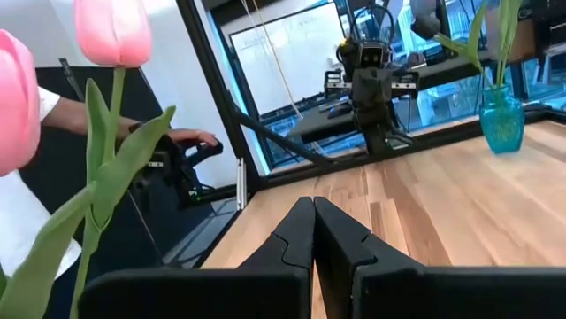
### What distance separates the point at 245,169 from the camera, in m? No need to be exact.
0.82 m.

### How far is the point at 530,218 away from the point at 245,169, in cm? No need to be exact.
63 cm.

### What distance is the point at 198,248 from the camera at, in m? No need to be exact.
2.68 m.

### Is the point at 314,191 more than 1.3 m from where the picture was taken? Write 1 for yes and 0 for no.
0

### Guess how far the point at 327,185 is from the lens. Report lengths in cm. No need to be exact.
71 cm.

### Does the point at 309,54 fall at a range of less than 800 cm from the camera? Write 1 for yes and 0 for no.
1

